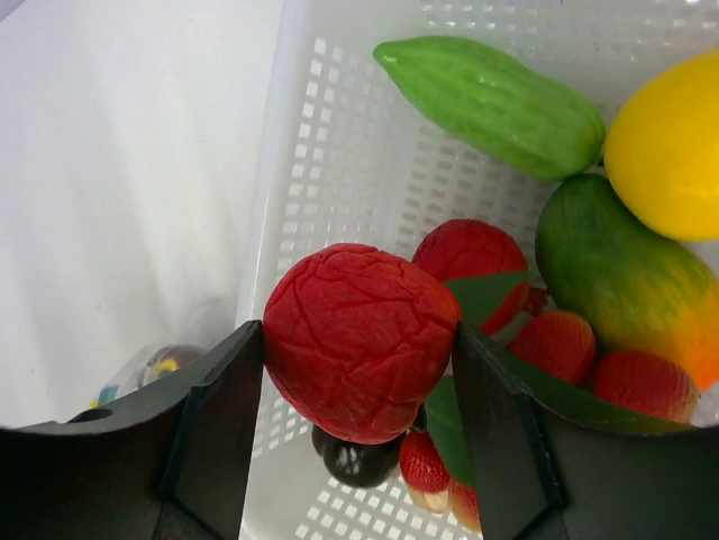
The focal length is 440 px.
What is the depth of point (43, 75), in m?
0.433
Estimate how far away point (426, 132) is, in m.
0.289
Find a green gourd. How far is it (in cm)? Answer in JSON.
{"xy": [489, 101], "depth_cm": 22.4}
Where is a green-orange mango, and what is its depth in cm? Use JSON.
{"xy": [618, 281], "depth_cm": 20.4}
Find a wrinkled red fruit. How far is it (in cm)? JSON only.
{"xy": [354, 304], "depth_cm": 12.9}
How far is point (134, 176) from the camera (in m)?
0.404
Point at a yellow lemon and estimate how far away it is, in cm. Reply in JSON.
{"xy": [669, 146], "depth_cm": 17.9}
